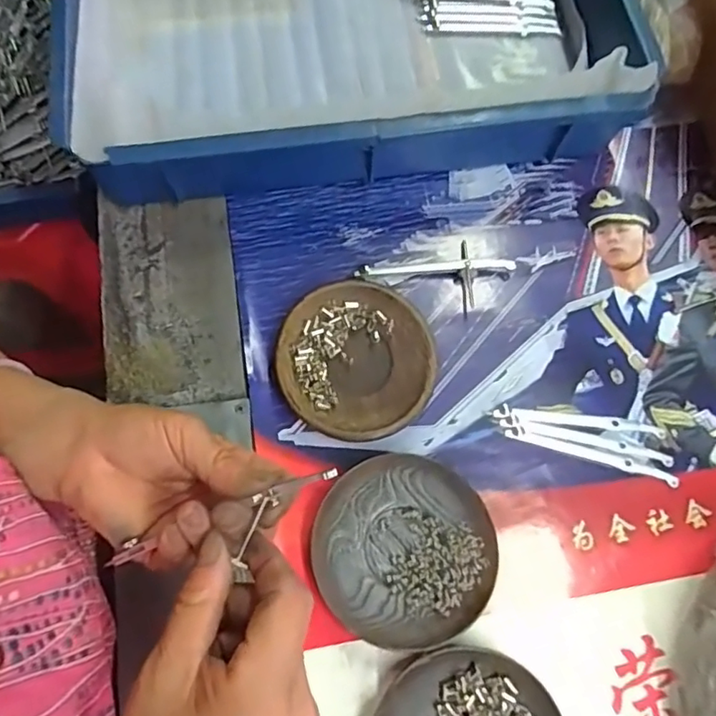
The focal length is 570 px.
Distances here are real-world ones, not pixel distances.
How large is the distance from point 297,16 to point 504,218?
26.2 cm

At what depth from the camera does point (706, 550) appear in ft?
1.26

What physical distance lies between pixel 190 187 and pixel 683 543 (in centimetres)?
43.4

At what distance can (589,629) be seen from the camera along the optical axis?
0.37m

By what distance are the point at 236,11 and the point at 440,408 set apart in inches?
15.46

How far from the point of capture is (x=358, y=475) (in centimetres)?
38.6

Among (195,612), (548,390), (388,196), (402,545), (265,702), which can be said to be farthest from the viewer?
(388,196)

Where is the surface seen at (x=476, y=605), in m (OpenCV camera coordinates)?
(0.075, 0.156, 0.359)

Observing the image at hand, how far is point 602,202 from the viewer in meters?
0.46

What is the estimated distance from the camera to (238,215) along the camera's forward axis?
45.0 centimetres

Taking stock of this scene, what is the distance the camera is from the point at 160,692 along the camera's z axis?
21.8cm

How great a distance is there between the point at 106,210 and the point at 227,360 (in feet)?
0.52

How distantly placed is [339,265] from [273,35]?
0.782ft

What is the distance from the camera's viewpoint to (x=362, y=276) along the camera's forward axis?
17.09 inches

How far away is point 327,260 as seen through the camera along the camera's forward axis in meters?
0.44

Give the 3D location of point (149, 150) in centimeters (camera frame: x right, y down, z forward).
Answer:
(-13.8, -13.8, 37.8)

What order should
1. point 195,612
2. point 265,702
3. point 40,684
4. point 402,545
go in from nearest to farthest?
point 265,702 < point 195,612 < point 40,684 < point 402,545

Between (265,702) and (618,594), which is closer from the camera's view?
(265,702)

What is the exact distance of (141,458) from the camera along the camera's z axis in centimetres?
28.4

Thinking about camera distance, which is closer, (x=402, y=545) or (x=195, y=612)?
(x=195, y=612)

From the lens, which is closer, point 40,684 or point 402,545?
point 40,684

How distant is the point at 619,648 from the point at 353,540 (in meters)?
0.18

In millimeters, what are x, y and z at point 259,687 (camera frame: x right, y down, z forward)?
(-36, 122, 212)
